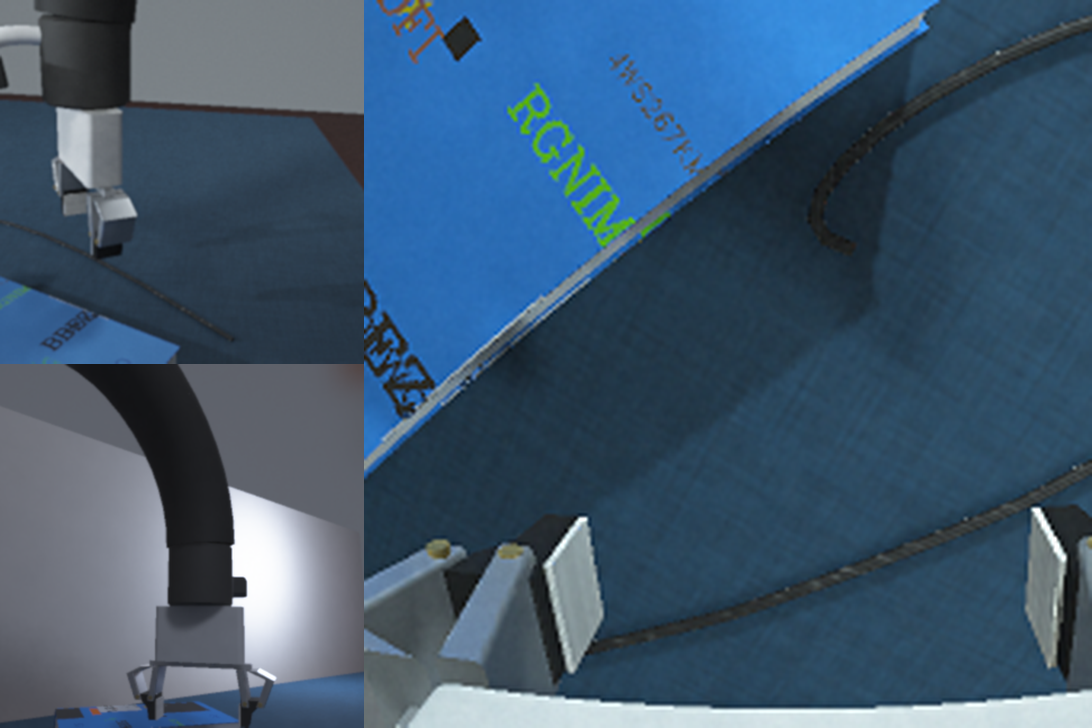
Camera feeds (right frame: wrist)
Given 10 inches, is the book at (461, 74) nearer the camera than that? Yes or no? yes
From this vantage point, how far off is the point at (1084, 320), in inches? 7.0 inches
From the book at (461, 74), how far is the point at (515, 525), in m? 0.124 metres
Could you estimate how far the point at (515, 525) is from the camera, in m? 0.216 metres
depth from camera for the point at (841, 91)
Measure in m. 0.174 metres
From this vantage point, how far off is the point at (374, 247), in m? 0.168 metres
